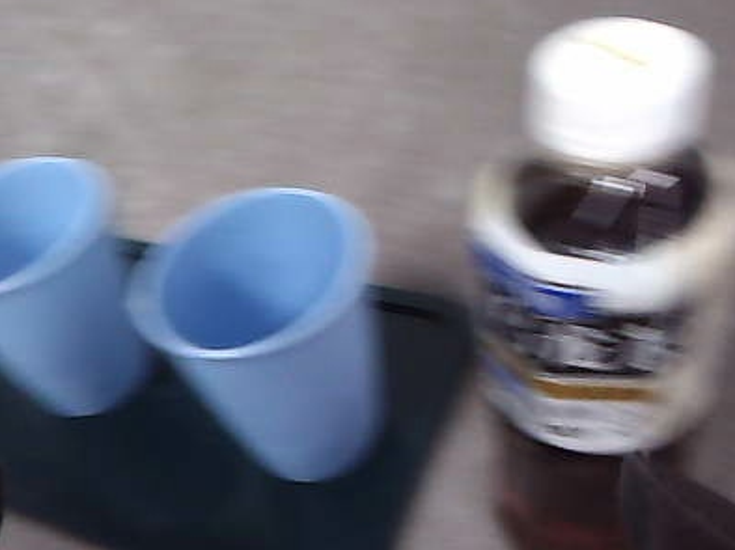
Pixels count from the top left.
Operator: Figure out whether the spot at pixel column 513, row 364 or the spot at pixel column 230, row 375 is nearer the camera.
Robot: the spot at pixel column 513, row 364
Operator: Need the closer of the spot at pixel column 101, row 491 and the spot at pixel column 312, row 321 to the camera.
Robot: the spot at pixel column 312, row 321
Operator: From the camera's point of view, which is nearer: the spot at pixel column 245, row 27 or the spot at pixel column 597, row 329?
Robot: the spot at pixel column 597, row 329
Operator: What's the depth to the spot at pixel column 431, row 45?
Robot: about 0.57 metres
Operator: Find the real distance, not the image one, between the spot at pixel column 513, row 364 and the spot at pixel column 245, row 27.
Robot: about 0.47 metres
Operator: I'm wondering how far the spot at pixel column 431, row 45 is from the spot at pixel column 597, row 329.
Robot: about 0.40 metres
